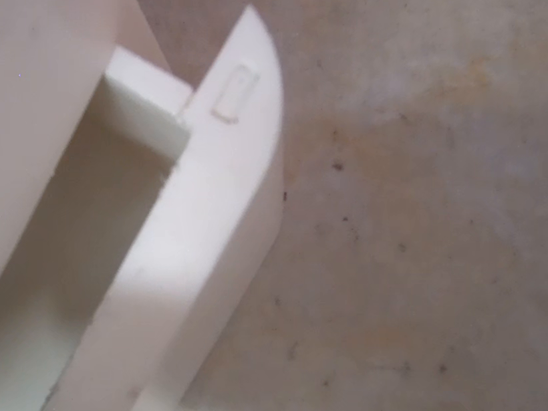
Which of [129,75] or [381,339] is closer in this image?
[129,75]

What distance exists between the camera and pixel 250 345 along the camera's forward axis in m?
0.143

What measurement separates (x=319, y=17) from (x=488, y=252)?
85mm

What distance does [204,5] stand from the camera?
0.168m

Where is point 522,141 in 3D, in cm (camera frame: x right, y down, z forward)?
(6.5, -1.5, 15.7)

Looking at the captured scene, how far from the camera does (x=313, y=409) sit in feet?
0.458

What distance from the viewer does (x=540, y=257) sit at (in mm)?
150

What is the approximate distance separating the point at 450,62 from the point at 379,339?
0.079 meters

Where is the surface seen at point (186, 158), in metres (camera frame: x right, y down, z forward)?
(-0.016, -0.008, 0.082)

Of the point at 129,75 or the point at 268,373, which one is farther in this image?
the point at 268,373

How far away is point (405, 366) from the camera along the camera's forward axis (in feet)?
0.469

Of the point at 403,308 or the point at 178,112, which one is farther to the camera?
the point at 403,308

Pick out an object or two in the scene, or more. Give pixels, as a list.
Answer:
- bottom white drawer (186, 266)

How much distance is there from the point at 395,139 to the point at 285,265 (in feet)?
0.156

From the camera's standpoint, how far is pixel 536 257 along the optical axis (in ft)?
0.491

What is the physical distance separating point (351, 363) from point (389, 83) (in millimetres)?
81

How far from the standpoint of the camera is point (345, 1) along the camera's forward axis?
0.167 metres

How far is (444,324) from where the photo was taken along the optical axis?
14.5 centimetres
